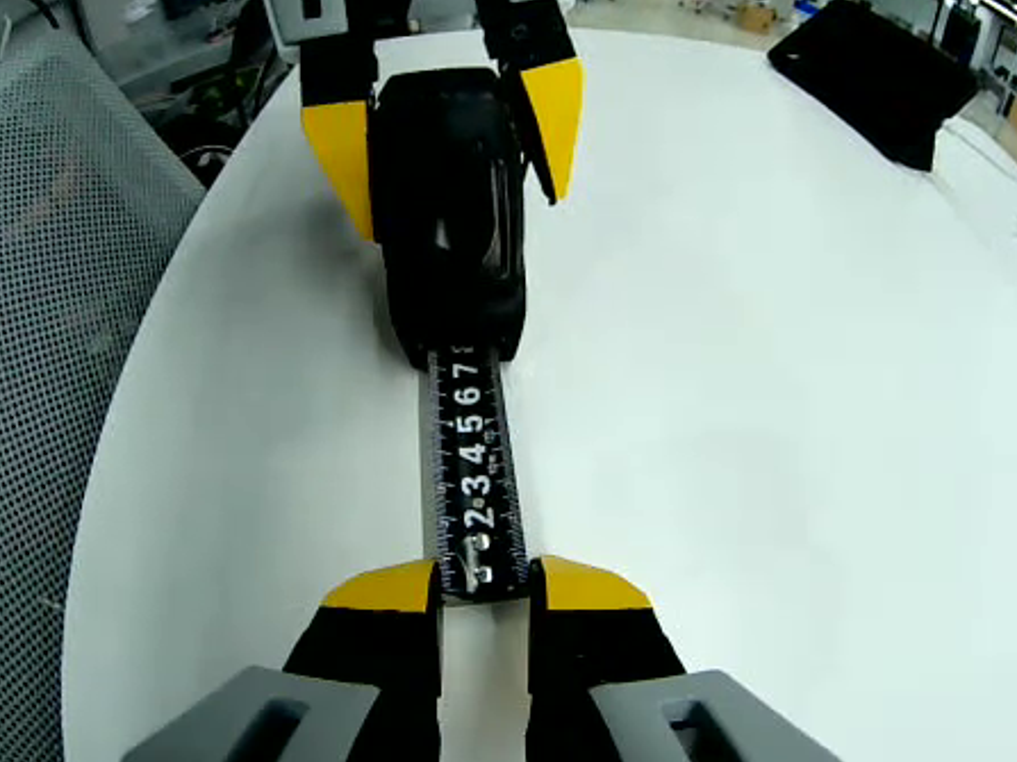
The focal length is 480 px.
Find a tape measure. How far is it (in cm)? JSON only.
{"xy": [478, 519], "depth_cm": 12.3}
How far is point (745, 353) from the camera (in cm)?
17.2
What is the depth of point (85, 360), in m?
0.181
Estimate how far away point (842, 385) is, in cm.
15.8
